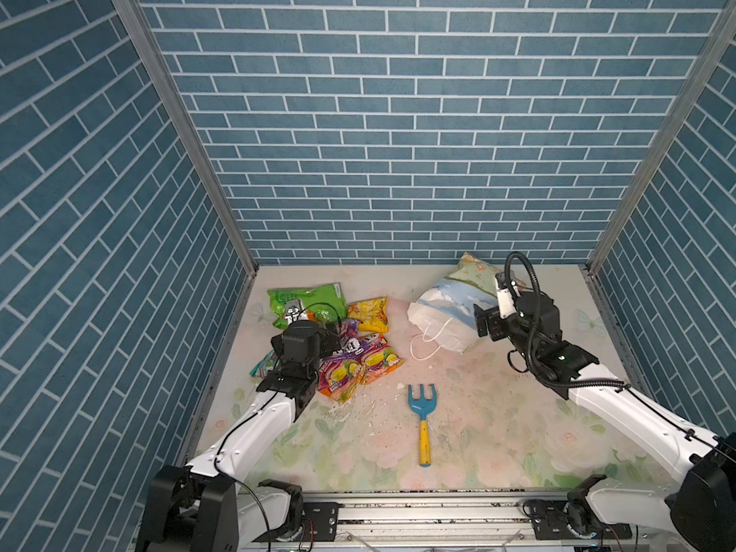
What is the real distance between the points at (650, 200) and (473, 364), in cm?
67.7
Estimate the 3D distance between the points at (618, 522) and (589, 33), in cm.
95.1
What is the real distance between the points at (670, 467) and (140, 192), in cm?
104.7
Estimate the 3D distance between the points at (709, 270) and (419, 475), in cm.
78.9
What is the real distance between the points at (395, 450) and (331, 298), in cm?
48.4
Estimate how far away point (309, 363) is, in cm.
67.7
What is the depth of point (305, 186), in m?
1.056
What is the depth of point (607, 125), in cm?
91.6
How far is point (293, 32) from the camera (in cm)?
76.8
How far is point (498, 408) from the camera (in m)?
0.915
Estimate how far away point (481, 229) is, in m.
1.164
